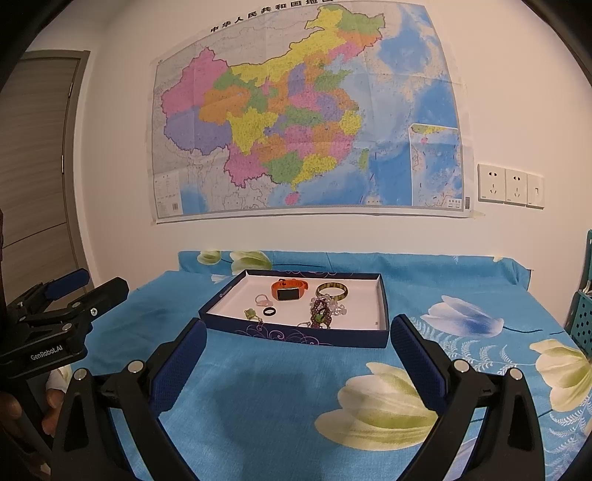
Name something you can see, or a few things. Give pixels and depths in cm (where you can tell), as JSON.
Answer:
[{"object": "orange smartwatch", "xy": [289, 291], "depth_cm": 42.0}, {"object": "black ring", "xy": [269, 312]}, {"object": "green-yellow bangle", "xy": [332, 291]}, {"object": "purple bead bracelet", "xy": [321, 315]}, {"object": "door", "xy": [33, 167]}]

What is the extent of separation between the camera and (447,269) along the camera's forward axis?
17.56 inches

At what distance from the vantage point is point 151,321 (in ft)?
1.178

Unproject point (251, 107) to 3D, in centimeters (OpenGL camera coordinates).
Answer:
(-11.7, 37.4, -47.5)

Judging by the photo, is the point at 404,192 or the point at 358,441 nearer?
the point at 358,441

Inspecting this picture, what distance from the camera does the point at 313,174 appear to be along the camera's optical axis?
49.5 cm

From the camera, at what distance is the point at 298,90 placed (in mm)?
432

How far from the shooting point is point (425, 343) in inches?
3.02

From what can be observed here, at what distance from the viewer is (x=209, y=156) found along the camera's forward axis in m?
0.551

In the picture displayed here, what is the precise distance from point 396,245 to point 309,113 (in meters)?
0.367

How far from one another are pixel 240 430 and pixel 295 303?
26.2 centimetres

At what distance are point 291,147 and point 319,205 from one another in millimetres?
155

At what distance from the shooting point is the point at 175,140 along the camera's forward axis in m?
0.564

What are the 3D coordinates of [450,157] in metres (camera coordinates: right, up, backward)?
(0.345, 0.223, -0.391)

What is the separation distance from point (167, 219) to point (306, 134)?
1.711 feet

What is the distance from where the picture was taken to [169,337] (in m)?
0.321

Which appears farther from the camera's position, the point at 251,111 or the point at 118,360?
the point at 251,111

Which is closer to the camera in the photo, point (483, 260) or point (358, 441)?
point (358, 441)
